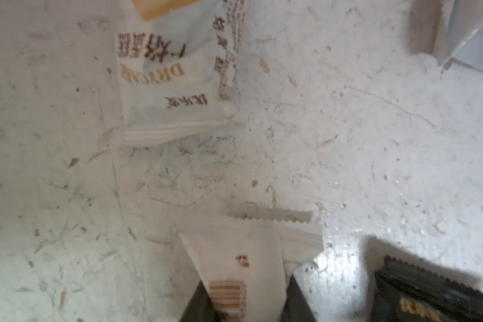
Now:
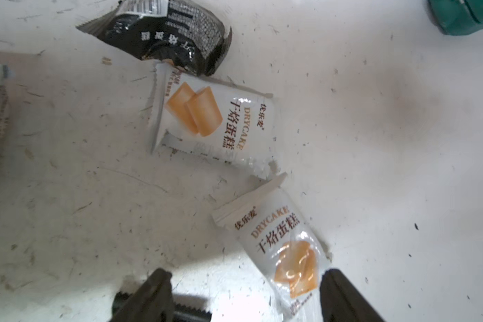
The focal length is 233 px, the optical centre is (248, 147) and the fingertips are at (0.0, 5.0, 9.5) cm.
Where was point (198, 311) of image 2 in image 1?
[475, 292]
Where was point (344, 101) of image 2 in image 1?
out of view
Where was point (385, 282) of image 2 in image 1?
out of view
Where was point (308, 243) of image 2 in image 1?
out of view
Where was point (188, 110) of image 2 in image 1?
out of view
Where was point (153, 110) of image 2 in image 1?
out of view
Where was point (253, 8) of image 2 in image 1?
out of view
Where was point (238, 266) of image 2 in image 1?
out of view
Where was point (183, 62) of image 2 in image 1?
out of view
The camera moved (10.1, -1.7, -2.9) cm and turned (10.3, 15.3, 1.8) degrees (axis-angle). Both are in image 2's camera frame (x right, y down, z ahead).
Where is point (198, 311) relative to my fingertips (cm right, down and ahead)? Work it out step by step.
In image 1: (475, 292)
Lens distortion: small
Corrected for the turn = (475, 292) rotated by (-10.3, -15.3, -1.8) degrees = (399, 314)
Disparity in x = 399 − 198 = 201 px
Pixels from centre = 399 − 248 = 151 px
Depth = (focal length × move right − pixels from centre × move ahead) ÷ disparity = (233 × 10.1 − 151 × (-2.9)) ÷ 201 = (2353.3 − (-437.9)) ÷ 201 = 2791.2 ÷ 201 = 13.9 cm
Right of the camera ≈ -3.0 cm
Down from the camera ≈ 9.2 cm
Offset = (right, down, depth) − fingertips = (-3.0, 9.2, 13.9) − (0.0, 5.0, 9.5) = (-3.0, 4.2, 4.4) cm
Between the fingers? no
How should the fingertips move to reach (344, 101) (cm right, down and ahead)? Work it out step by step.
In image 1: out of view, so can't triangulate
Depth ≈ 18.6 cm
Right of the camera ≈ 7.6 cm
Down from the camera ≈ -3.5 cm
Offset = (right, down, depth) − fingertips = (7.6, -3.5, 18.6) − (0.0, 5.0, 9.5) = (7.6, -8.5, 9.1) cm
Between the fingers? no
